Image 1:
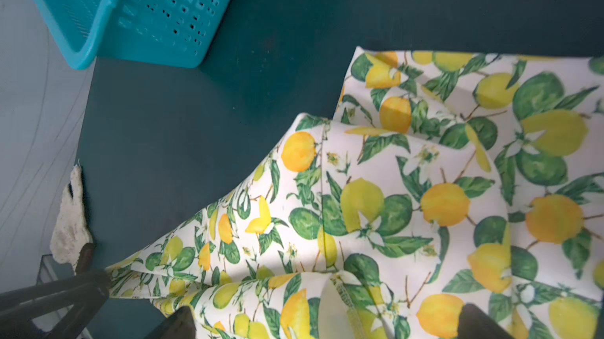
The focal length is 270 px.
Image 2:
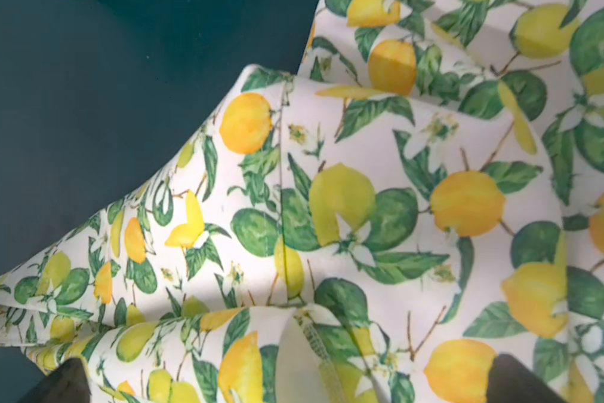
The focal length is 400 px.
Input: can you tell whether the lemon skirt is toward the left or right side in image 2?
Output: right
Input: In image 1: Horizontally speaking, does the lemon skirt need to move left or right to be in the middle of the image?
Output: left
